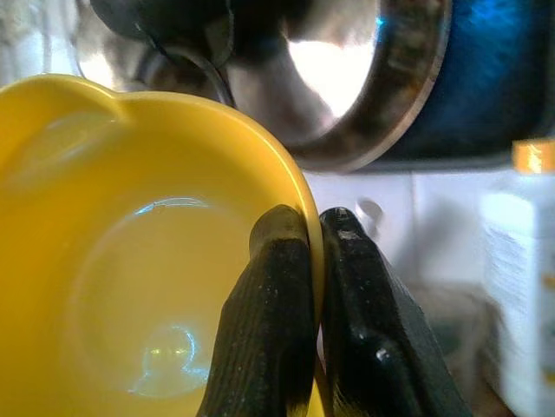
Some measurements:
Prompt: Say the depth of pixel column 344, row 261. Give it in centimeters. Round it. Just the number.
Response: 7

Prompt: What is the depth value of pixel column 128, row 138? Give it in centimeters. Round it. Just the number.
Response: 12

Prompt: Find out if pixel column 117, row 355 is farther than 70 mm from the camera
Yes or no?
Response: Yes.

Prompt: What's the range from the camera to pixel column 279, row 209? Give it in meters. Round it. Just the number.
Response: 0.09

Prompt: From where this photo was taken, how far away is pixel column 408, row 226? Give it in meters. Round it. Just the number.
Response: 0.40

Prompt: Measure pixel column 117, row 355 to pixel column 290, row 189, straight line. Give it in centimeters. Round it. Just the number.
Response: 10

